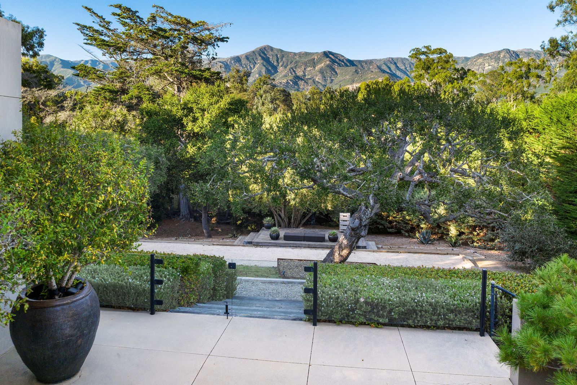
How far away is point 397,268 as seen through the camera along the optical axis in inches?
321

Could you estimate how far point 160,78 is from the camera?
89.5 ft

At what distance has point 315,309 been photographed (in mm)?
5680

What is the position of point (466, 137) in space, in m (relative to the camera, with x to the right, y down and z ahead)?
(4.65, -1.44, 9.98)

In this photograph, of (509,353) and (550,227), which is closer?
(509,353)

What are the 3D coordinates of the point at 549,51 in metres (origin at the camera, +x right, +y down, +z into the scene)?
(18.96, -10.22, 27.80)

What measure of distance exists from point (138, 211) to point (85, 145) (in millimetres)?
933

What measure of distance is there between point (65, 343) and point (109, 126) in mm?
22491

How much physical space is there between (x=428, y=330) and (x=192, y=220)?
2415 centimetres

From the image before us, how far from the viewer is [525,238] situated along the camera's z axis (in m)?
12.0

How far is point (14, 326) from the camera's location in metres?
3.88

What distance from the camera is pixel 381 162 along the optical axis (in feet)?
30.1

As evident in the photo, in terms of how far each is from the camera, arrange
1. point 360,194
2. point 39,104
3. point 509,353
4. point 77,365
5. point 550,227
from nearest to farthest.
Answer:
point 509,353 < point 77,365 < point 360,194 < point 550,227 < point 39,104

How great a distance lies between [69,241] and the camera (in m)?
3.76

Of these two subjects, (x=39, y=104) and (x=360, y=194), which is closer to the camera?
(x=360, y=194)

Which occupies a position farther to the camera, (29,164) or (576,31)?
(576,31)

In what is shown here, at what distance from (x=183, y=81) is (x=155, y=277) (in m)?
23.8

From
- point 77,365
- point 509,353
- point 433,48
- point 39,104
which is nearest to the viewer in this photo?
point 509,353

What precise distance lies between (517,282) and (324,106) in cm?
709

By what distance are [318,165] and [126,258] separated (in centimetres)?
495

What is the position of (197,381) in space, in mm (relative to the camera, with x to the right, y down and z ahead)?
(-983, 2046, 4141)

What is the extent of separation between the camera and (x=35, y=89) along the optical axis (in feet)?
82.5

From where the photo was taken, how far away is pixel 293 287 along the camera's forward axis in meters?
6.24
